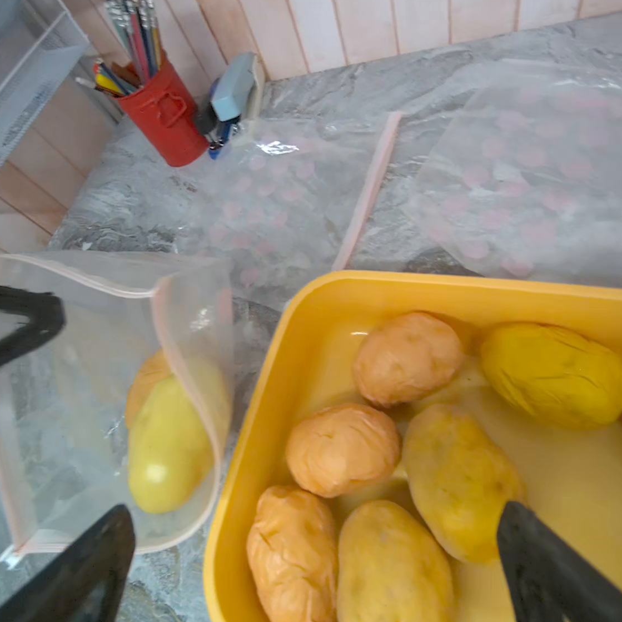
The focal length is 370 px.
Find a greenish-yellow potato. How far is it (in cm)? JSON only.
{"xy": [393, 592], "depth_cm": 20.7}
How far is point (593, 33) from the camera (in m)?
0.421
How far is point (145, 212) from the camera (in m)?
0.576
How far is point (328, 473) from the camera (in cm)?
25.4
